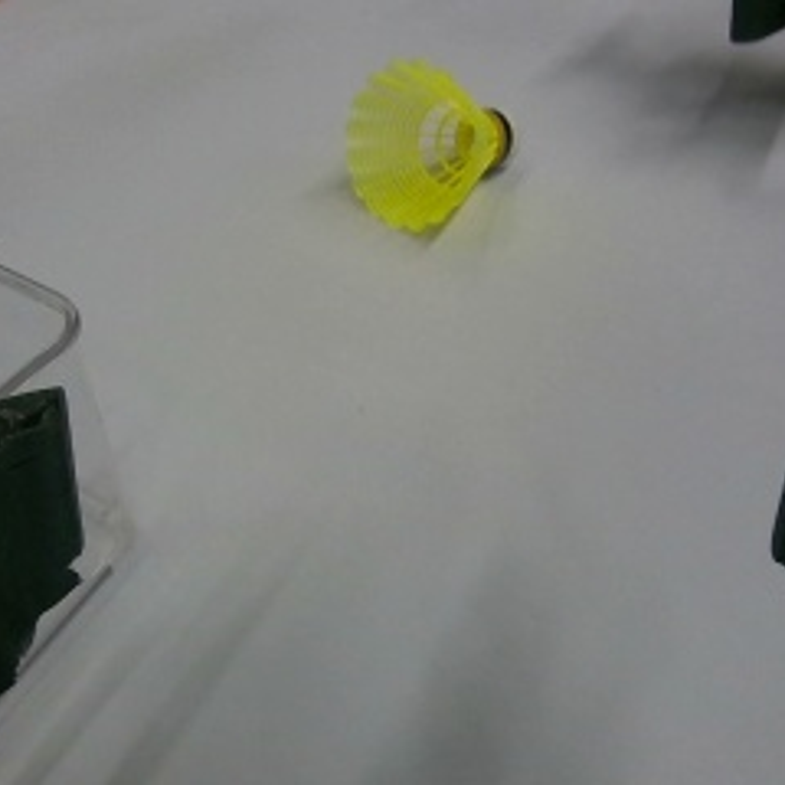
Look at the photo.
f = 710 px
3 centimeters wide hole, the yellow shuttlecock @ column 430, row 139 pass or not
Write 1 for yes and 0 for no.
0
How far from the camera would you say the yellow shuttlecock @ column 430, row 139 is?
That's 30.0 centimeters.
